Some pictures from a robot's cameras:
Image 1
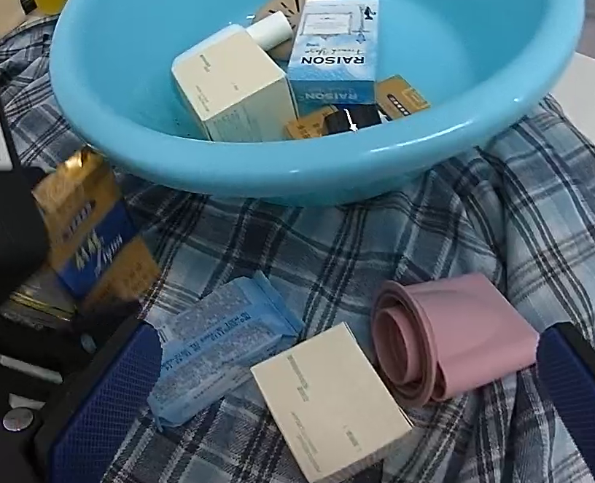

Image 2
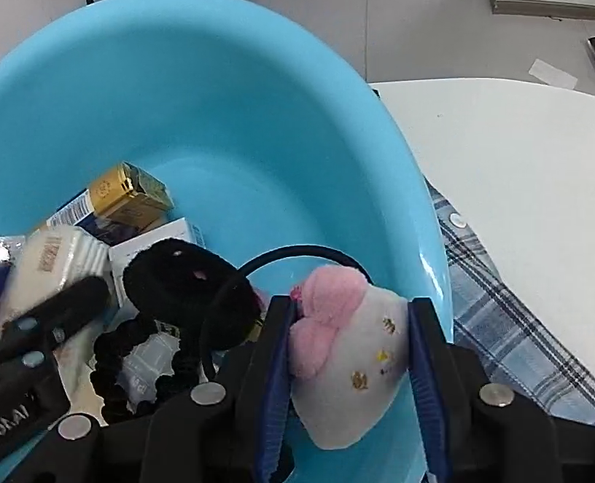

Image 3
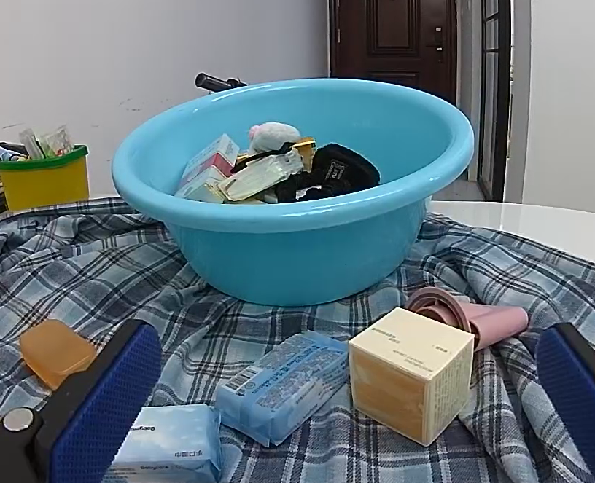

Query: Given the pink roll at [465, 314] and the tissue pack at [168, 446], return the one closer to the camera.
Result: The tissue pack.
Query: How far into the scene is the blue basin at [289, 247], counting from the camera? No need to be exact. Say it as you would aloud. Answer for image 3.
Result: Two hundred ninety-one millimetres.
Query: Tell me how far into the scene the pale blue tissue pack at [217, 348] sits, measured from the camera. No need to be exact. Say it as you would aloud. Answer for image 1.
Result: Two hundred one millimetres.
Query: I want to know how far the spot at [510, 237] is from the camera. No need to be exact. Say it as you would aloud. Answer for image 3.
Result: Three hundred eighty-seven millimetres.
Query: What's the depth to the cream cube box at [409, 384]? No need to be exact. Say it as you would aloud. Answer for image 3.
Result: Two hundred one millimetres.
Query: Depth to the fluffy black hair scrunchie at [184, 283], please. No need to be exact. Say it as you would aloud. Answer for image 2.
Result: One hundred ninety-two millimetres.
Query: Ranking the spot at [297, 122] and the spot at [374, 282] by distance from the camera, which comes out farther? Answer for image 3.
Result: The spot at [297, 122].
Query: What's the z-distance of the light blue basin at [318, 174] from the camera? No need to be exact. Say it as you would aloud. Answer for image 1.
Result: One hundred forty-nine millimetres.
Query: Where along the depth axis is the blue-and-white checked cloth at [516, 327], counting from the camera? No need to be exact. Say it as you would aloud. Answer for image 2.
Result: Two hundred twenty-seven millimetres.
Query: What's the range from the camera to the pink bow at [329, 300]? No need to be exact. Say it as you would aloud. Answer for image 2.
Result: One hundred eight millimetres.
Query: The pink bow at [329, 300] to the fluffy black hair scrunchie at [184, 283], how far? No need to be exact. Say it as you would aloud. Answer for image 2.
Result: One hundred one millimetres.
